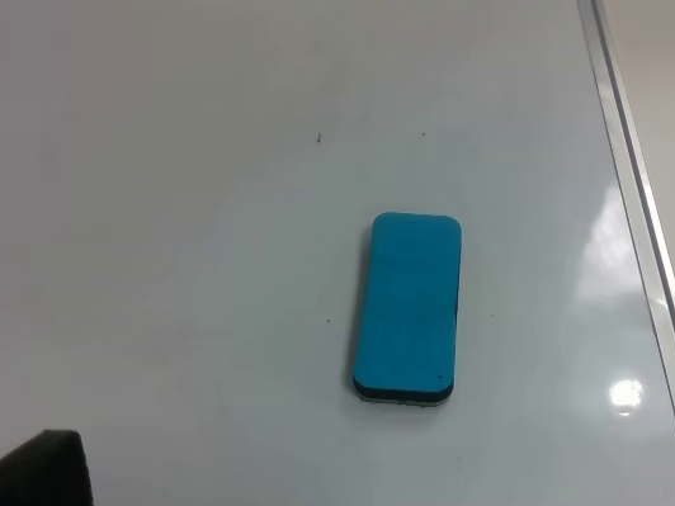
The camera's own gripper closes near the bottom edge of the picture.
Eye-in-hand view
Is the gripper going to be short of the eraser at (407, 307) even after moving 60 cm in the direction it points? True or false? False.
